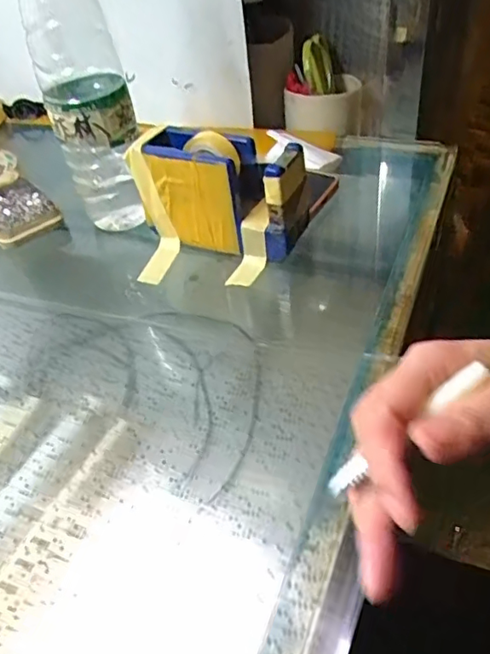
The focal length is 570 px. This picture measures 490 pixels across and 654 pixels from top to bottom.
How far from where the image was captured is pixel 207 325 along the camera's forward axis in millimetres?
652

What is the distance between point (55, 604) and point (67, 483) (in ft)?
0.231

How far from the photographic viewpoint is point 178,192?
456mm

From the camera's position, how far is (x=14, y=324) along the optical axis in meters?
0.450

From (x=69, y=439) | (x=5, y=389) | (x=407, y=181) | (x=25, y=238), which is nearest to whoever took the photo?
(x=69, y=439)

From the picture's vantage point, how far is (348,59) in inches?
26.57

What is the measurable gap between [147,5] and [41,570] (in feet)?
1.761

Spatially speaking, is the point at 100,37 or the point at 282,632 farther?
the point at 100,37

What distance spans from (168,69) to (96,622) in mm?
552

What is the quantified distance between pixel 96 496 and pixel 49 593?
0.180 ft

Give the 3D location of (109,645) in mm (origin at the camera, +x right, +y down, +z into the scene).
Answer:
(-63, 148, 259)

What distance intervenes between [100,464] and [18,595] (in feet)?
0.261

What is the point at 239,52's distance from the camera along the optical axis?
584 mm

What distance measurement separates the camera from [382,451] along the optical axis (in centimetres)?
20.3

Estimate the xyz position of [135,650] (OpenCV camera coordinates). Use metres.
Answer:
(-0.050, 0.148, 0.254)

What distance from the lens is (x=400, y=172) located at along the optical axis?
59.1 centimetres

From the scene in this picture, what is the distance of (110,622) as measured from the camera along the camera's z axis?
0.874 ft

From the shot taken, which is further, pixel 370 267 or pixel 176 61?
pixel 370 267

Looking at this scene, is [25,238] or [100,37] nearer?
[100,37]

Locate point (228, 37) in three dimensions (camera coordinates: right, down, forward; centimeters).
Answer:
(-1.5, -28.3, 57.6)

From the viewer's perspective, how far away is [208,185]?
1.442 ft

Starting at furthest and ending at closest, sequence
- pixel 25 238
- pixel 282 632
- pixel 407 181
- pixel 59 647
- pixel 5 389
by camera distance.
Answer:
pixel 407 181 > pixel 25 238 > pixel 5 389 > pixel 59 647 > pixel 282 632

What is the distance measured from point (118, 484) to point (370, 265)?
1.572ft
